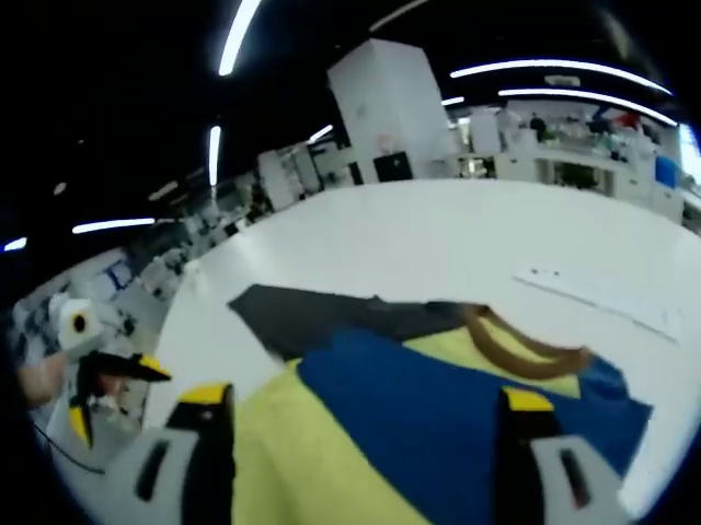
Operator: Looking at this photo, is the blue sleeve located at (460, 416) farther from the camera than point (454, 347)? Write 1 for yes and 0 for no.
Robot: 0
Operator: From the camera's point of view, is the tan collar located at (526, 356) more than 4.5 inches away? Write 1 for yes and 0 for no.
Robot: 1
Operator: Tell me if point (300, 146) is beyond 90 inches from the camera. Write 1 for yes and 0 for no.
Robot: 1
Operator: Checking: how far is point (473, 397) from my camera right now?
Robot: approx. 5.6 inches
